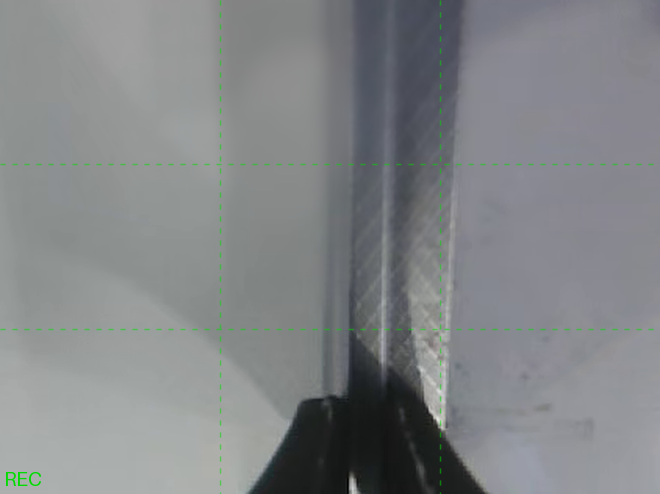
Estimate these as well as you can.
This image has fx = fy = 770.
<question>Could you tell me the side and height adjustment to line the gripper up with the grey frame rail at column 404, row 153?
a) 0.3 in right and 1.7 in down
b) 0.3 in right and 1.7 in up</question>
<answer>b</answer>
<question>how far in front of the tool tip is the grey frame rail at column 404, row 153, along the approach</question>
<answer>0.7 in.</answer>
